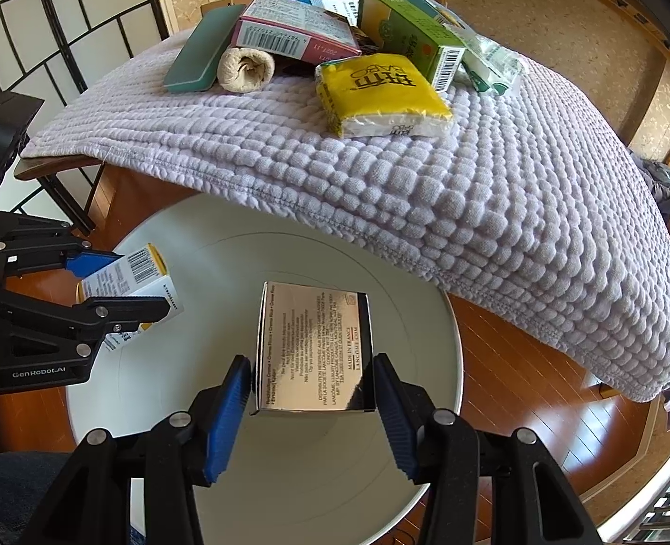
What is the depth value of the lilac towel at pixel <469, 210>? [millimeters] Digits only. 106
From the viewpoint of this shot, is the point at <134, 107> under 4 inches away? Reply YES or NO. NO
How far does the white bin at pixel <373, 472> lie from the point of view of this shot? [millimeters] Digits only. 168
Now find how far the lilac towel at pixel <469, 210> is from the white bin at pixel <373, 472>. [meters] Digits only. 0.175
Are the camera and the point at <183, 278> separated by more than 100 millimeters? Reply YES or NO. YES
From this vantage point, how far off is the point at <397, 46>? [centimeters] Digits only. 14.9
